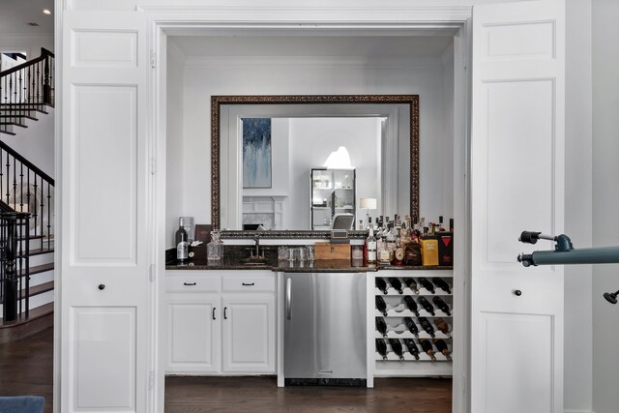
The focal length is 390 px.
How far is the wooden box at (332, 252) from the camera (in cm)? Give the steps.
Endpoints: (314, 251), (350, 251)
Real size ≈ 32.0 cm
Size in pixels = 350 - 314 = 36 px
Distance from the camera = focal length · real size / size in pixels = 390 · 32.0 / 36 = 346.7 cm
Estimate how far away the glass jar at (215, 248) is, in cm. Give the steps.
Endpoints: (215, 229), (215, 262)
Real size ≈ 29.1 cm
Size in pixels = 262 - 229 = 33 px
Distance from the camera = focal length · real size / size in pixels = 390 · 29.1 / 33 = 343.9 cm
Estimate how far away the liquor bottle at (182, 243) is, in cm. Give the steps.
Endpoints: (179, 218), (184, 263)
Real size ≈ 39.9 cm
Size in pixels = √((184 - 179)² + (263 - 218)²) = 45 px
Distance from the camera = focal length · real size / size in pixels = 390 · 39.9 / 45 = 345.8 cm
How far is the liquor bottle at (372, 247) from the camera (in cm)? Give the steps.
Endpoints: (371, 226), (373, 264)
Real size ≈ 31.2 cm
Size in pixels = √((373 - 371)² + (264 - 226)²) = 38 px
Distance from the camera = focal length · real size / size in pixels = 390 · 31.2 / 38 = 320.2 cm
